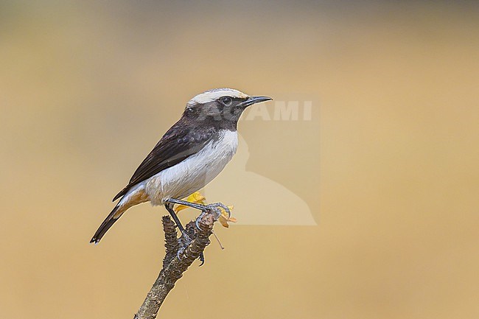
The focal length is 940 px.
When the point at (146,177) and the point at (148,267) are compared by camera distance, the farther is the point at (148,267).
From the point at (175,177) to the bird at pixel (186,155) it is 0.6 in.
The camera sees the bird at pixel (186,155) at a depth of 22.1 in.
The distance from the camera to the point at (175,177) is 22.0 in.
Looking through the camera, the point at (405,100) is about 28.8 in away.
